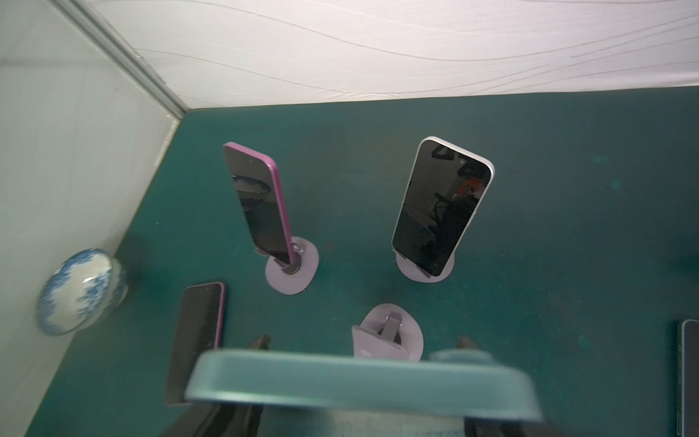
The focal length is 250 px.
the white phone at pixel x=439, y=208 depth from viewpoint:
249 mm.
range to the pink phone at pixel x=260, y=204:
266 mm.
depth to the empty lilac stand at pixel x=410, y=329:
326 mm.
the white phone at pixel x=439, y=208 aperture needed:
68 mm.
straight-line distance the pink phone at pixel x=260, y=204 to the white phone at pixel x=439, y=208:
188 mm.
